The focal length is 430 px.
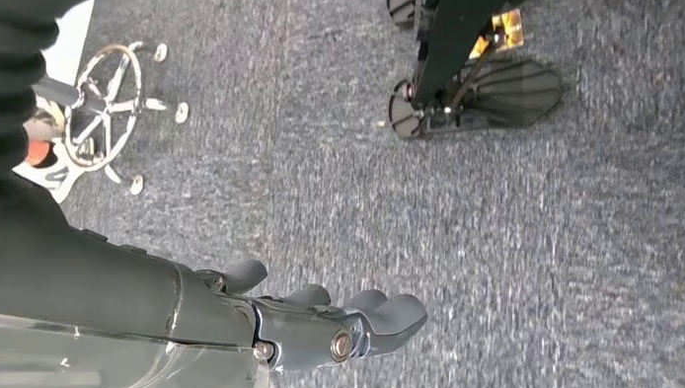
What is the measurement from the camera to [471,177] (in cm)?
61.0

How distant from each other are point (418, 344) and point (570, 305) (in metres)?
0.202

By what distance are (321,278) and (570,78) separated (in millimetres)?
464

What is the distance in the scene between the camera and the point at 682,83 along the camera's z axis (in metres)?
0.505

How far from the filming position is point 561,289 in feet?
1.754

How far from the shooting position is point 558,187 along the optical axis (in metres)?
0.552

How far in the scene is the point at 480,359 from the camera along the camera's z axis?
570 mm

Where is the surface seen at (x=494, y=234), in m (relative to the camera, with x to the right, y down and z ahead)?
(0.201, 0.054, 0.584)

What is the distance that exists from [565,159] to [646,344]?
0.735ft

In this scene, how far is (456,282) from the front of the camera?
0.600 metres

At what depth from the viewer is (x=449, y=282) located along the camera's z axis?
0.604m

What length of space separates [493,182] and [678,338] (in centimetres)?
25.6

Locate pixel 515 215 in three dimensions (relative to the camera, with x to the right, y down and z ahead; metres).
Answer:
(0.226, 0.028, 0.573)

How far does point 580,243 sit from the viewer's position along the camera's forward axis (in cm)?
53.1

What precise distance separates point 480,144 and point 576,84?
0.138m

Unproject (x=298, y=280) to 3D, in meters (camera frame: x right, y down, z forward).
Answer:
(-0.077, 0.150, 0.734)

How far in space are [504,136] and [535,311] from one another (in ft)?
0.756

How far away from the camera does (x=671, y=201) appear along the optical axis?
1.620 feet
